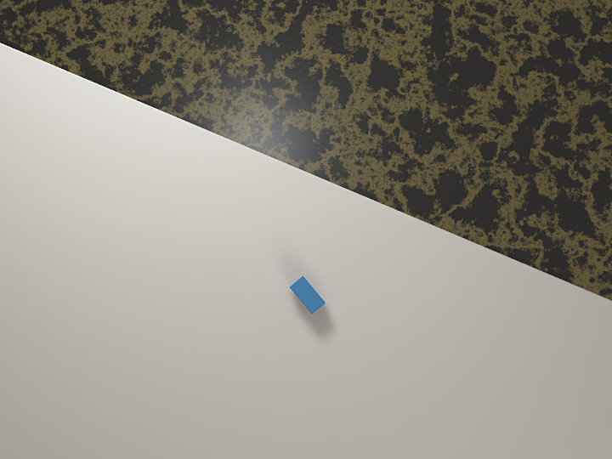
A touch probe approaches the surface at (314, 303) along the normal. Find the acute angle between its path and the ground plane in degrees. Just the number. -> 90
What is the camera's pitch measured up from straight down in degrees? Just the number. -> 5
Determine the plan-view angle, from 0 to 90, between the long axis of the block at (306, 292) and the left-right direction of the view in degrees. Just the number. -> 50
